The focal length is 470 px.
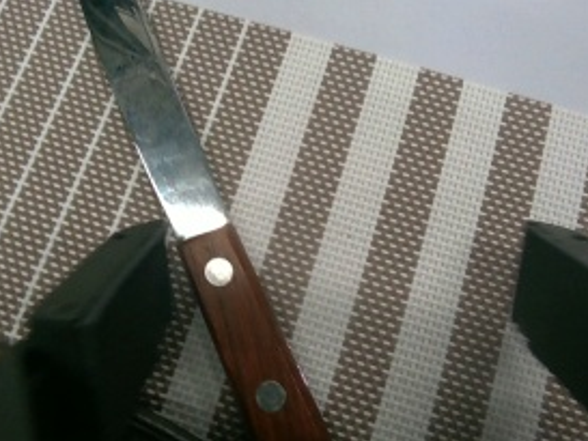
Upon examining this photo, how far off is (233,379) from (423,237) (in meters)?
0.053

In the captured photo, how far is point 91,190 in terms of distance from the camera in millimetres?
112

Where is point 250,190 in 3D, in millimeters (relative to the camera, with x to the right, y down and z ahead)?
(-10, -7, 112)

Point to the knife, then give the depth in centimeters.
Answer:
(199,231), 10.2 centimeters

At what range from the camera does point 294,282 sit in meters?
0.107

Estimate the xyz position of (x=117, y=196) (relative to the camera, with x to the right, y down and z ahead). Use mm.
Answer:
(-42, -6, 112)

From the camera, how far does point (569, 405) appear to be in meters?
0.100

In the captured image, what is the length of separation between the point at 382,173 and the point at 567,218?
45 mm

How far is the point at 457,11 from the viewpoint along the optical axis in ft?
0.399

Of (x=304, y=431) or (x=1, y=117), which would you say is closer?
(x=304, y=431)

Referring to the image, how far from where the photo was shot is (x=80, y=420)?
0.060m

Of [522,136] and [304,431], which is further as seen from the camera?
[522,136]

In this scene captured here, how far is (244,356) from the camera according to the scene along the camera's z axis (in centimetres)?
9.4

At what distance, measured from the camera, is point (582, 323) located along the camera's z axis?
2.80 inches

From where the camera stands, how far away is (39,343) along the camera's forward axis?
59 millimetres

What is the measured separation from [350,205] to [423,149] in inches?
0.90

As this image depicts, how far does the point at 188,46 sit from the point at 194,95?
0.046 ft
